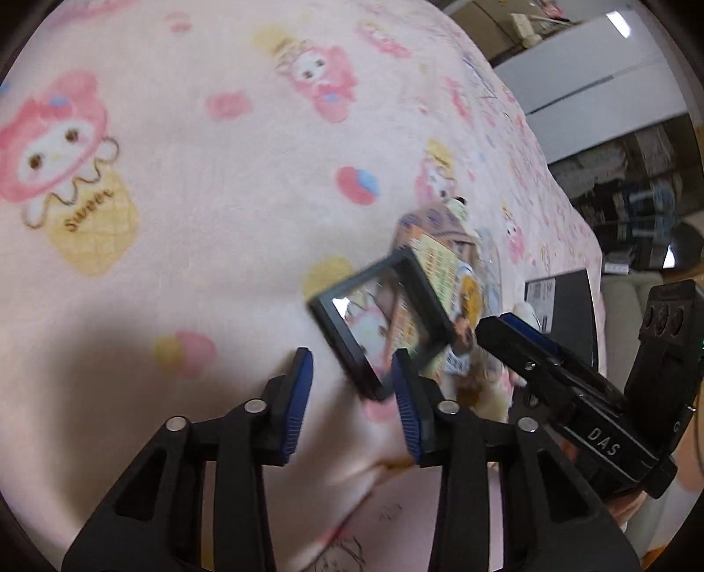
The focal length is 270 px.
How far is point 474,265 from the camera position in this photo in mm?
232

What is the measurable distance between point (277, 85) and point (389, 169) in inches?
4.07

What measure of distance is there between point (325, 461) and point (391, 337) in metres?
0.083

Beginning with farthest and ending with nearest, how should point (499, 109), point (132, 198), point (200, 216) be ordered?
point (499, 109) > point (200, 216) > point (132, 198)

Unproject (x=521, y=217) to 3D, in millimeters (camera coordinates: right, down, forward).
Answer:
(296, -123, 390)

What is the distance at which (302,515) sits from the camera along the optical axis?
10.6 centimetres

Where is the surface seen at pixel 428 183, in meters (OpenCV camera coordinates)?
(0.070, -0.093, 0.222)

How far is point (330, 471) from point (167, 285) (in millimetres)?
121

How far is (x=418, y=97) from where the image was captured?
0.243 m

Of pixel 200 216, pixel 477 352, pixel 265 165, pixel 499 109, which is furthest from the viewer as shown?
pixel 499 109

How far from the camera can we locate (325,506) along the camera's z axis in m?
0.115

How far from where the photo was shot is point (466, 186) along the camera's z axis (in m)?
0.269

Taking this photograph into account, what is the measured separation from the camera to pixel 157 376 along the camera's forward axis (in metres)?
0.085

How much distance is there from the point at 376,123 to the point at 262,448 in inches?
8.83

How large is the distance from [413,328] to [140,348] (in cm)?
15.3

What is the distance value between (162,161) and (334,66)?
16.6cm

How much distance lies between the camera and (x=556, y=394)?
0.090 metres

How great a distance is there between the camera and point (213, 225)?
110 millimetres

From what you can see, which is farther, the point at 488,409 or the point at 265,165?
the point at 488,409

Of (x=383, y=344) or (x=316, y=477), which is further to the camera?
(x=383, y=344)

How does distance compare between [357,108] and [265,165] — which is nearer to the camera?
[265,165]

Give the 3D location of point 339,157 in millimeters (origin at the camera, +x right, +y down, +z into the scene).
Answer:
(-6, -86, 164)

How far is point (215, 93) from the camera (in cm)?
10.9
